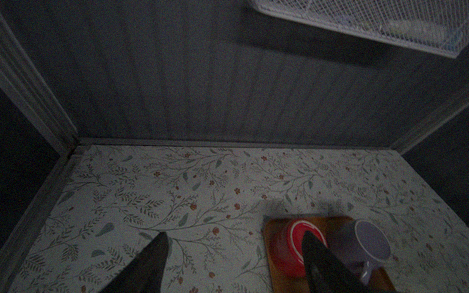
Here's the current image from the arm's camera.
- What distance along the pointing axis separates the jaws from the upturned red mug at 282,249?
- ~5.3 in.
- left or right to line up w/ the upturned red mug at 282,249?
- Right.
